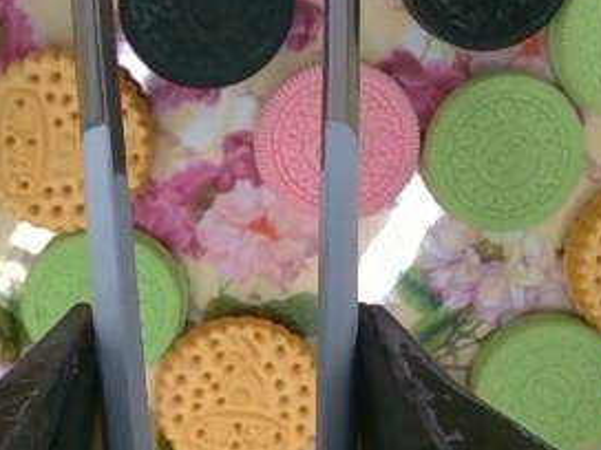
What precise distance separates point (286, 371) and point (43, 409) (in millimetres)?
173

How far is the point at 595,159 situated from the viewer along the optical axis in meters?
0.274

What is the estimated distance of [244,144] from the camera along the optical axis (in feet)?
0.860

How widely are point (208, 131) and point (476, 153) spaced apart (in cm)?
7.3

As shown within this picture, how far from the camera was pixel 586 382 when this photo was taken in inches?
11.04

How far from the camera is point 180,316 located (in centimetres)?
26.6

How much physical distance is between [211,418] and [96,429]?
15.9 cm

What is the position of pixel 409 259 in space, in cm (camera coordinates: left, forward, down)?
(-3.1, 27.4, 1.0)

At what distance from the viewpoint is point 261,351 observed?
0.266 meters

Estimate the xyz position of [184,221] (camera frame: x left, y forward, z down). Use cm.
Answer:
(3.3, 26.6, -0.1)

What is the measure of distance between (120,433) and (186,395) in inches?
5.80

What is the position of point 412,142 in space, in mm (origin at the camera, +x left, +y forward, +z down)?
(-30, 258, -22)

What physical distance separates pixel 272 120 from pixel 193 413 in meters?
0.085

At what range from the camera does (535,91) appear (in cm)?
25.8

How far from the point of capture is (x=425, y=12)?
9.65 inches

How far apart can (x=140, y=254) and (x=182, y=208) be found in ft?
0.058

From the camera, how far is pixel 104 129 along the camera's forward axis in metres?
0.130

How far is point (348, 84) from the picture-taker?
0.455 feet
